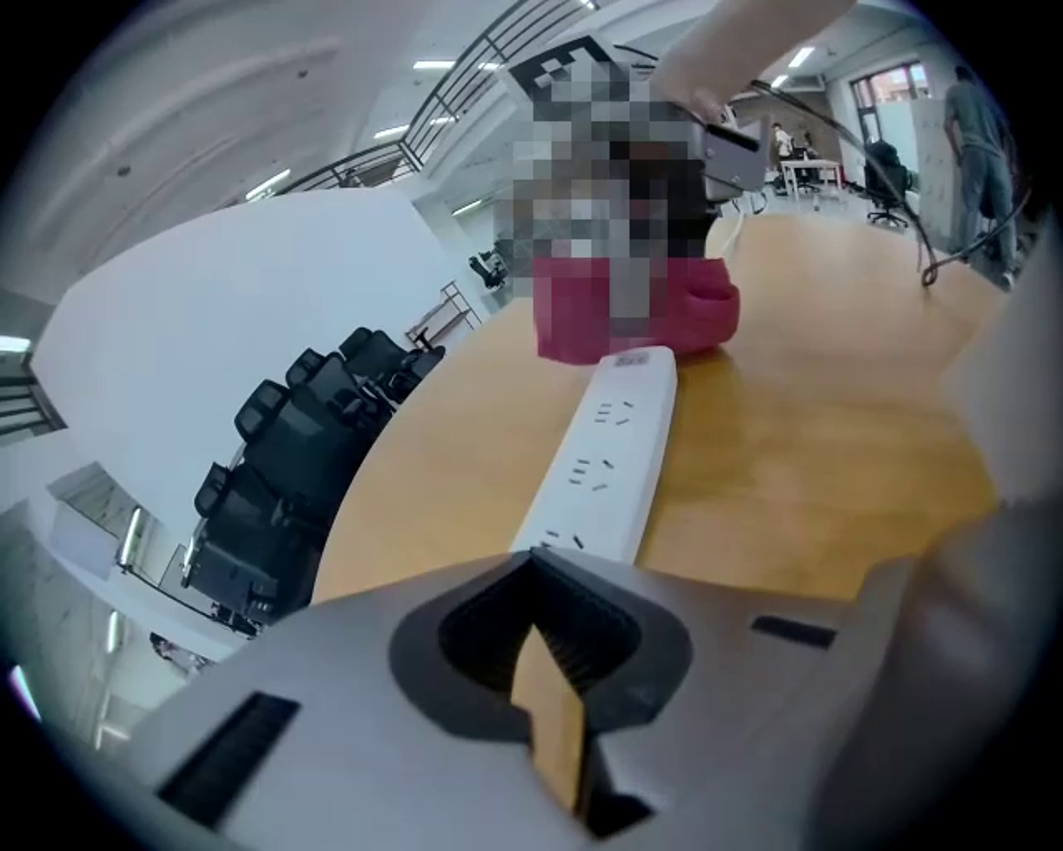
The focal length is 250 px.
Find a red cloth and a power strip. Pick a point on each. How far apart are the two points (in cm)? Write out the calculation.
Red cloth: pixel (691, 291), depth ≈ 14.9 cm
Power strip: pixel (592, 504), depth ≈ 13.2 cm
Difference in the image plane ≈ 16.1 cm
Depth difference = 14.9 - 13.2 = 1.7 cm
Distance = √(difference in the image plane² + depth difference²) = √(16.1² + 1.7²) = 16.2 cm
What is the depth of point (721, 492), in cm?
10.9
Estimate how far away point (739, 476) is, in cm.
10.8
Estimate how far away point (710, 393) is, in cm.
14.9
